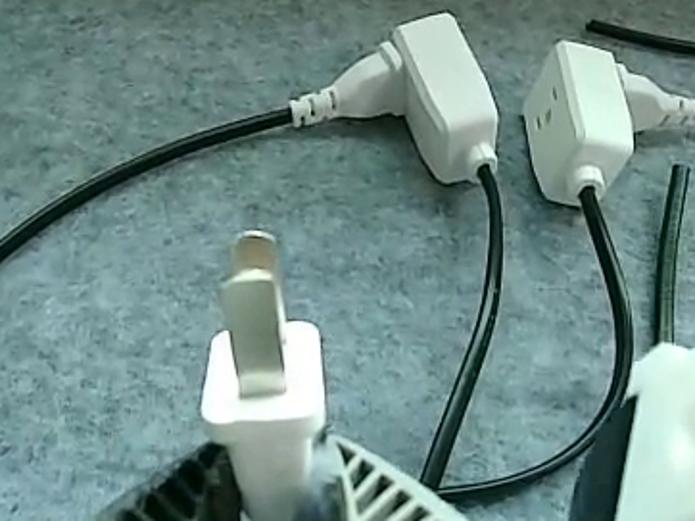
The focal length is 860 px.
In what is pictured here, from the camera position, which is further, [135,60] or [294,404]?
[135,60]

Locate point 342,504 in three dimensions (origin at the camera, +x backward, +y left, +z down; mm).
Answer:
(-112, 1, 32)

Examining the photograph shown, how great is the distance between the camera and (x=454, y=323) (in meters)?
0.242

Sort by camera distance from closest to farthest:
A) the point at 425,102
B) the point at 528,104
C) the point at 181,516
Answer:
the point at 181,516
the point at 425,102
the point at 528,104

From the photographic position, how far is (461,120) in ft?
0.856

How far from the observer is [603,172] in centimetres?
26.5

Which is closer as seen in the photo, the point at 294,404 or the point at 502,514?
the point at 294,404

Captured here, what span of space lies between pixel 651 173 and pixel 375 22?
11.4 cm

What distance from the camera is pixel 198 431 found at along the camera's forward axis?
0.209 meters

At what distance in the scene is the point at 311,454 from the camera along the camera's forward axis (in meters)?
0.118

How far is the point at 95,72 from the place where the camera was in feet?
0.965

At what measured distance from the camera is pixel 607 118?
0.267 metres

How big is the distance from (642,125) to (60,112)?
19.1 centimetres

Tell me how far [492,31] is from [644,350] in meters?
0.147

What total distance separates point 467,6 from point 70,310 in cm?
20.0

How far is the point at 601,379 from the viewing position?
23.5cm

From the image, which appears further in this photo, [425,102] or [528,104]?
[528,104]

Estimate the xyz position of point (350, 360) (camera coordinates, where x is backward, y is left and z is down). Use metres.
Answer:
(-0.229, -0.001, 0.026)

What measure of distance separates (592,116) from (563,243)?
0.038 m

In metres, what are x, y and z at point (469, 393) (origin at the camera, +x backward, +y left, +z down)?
(-0.219, -0.031, 0.033)

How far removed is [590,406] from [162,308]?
0.383ft

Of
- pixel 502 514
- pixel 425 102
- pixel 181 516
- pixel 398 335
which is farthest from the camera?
pixel 425 102

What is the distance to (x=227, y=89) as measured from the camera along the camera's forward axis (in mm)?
297
